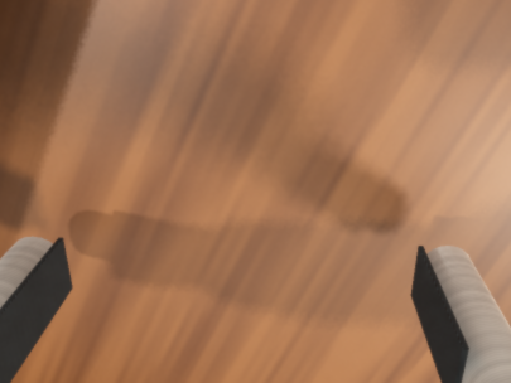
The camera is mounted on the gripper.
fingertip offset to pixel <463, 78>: Right 51 millimeters, up 40 millimeters, forward 17 millimeters
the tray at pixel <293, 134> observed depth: 114 millimeters
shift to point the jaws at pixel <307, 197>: Right 15 millimeters, up 10 millimeters
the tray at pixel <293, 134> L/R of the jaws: Right
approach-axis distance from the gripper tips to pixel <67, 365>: 14 millimeters
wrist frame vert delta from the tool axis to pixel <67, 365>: Down 46 millimeters
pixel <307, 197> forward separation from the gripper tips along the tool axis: 16 millimeters
